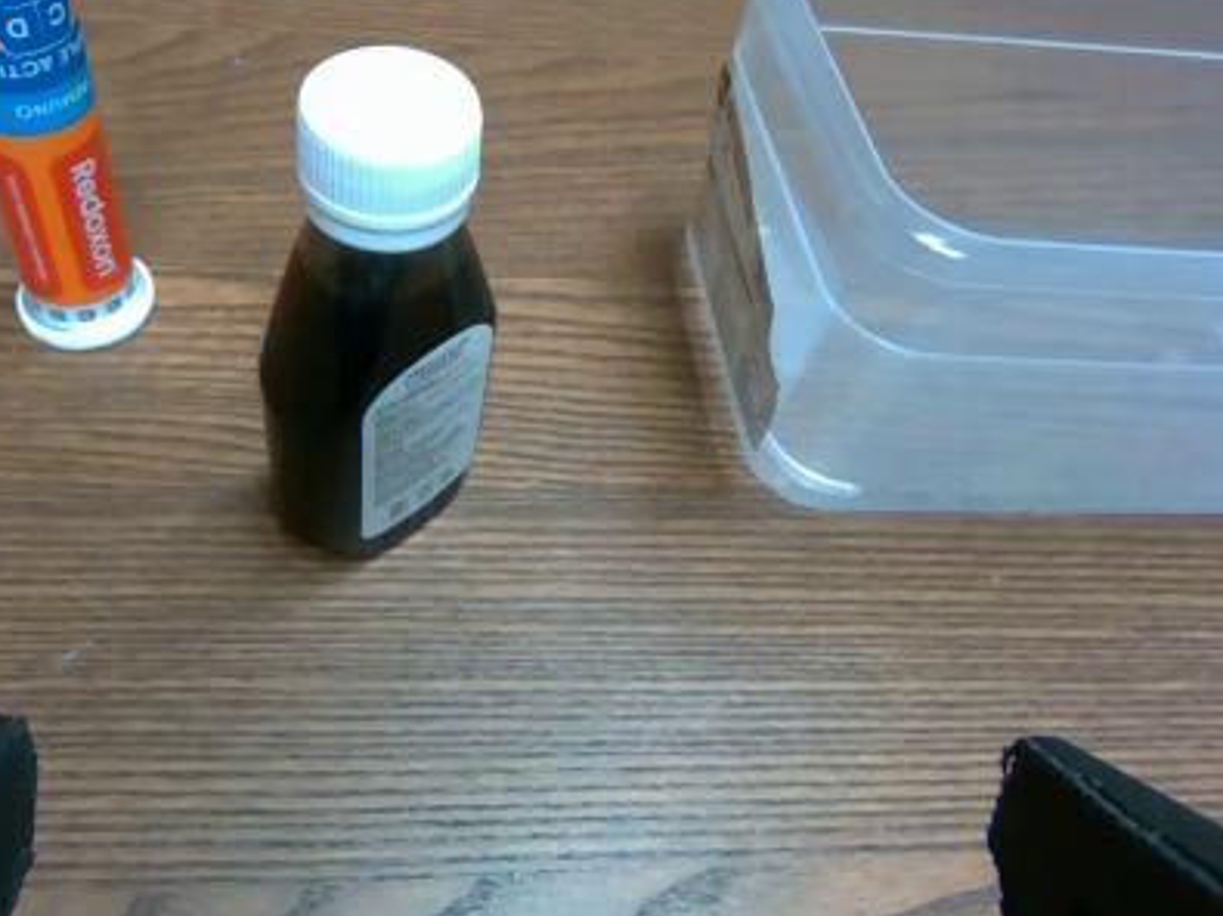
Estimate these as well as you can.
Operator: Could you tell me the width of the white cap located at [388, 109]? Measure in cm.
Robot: 2.8
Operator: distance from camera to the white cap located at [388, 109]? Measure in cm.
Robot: 15.6
